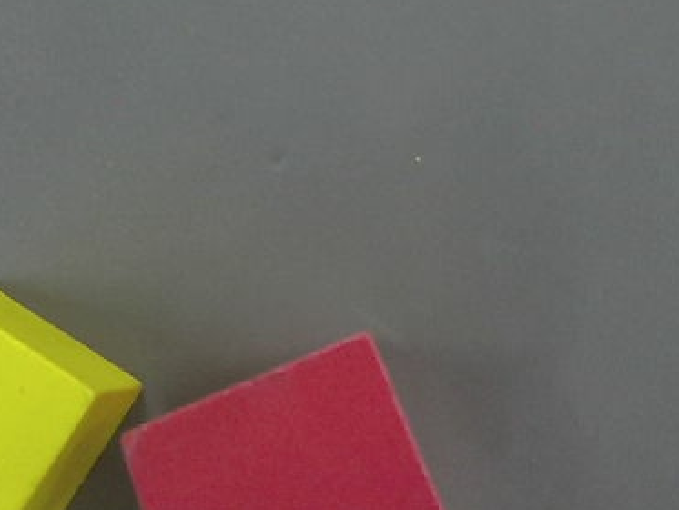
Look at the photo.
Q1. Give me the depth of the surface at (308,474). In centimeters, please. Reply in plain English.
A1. The camera is separated from the surface at (308,474) by 15.2 cm.

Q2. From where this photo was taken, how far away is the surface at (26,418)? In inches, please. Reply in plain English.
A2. Looking through the camera, the surface at (26,418) is about 6.0 in away.

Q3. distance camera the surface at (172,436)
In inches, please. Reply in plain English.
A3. The distance from the camera to the surface at (172,436) is 6.0 in.

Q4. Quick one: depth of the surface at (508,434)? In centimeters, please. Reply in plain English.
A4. Along the camera's viewing axis, the surface at (508,434) is 20.6 cm out.

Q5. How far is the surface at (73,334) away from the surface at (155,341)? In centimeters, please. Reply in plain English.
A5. distance from the surface at (73,334) to the surface at (155,341) is roughly 2.0 cm

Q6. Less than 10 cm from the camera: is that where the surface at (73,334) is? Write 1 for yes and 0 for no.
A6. 0

